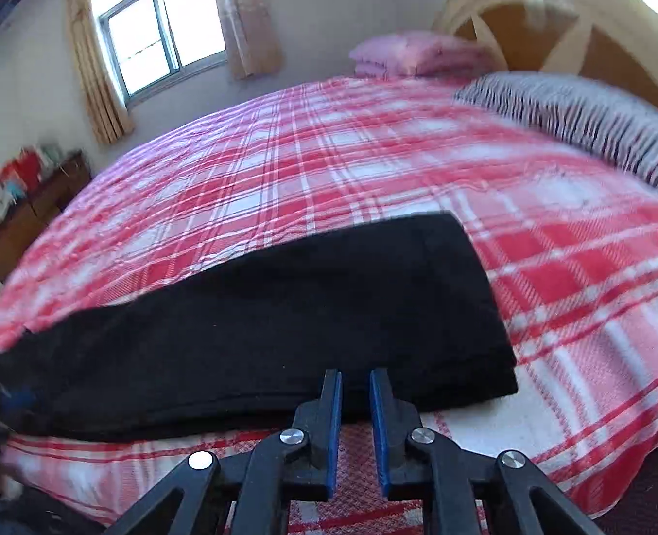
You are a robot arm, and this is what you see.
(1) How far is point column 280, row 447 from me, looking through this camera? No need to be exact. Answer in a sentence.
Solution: Its depth is about 7 cm.
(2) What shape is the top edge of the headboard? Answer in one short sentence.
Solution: The top edge of the headboard is curved.
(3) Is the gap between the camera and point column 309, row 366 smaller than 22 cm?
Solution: yes
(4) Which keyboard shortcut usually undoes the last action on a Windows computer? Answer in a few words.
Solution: Ctrl + Z
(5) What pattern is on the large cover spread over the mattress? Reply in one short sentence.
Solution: It has a red and white plaid pattern.
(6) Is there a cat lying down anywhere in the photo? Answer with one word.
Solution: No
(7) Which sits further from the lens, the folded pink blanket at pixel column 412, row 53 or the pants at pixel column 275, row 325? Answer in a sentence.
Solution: That would be the folded pink blanket.
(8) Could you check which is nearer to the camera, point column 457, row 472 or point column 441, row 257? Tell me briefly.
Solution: Going with point column 457, row 472.
